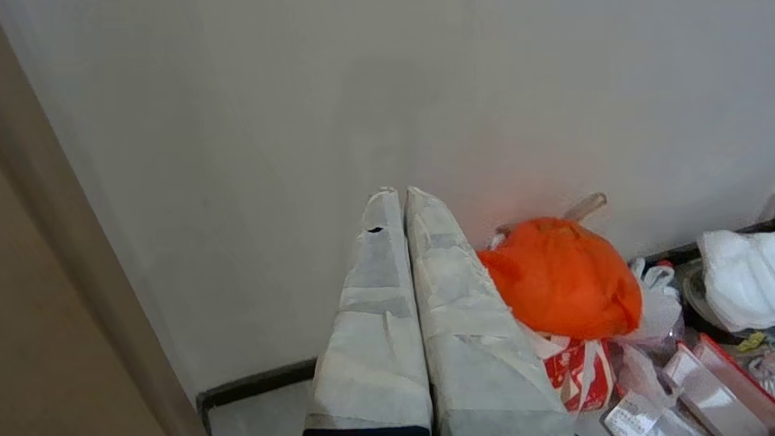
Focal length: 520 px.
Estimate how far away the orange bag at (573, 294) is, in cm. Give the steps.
Physical size ≈ 19.6 cm
Edge pixels: (525, 222), (602, 338)
Size in the image = √((602 − 525)² + (338 − 222)²) = 139 px
Distance = focal length × physical size / size in the image = 520 × 19.6 / 139 = 73.3 cm
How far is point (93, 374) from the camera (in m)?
0.519
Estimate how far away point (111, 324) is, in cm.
49.4
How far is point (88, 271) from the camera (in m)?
0.452
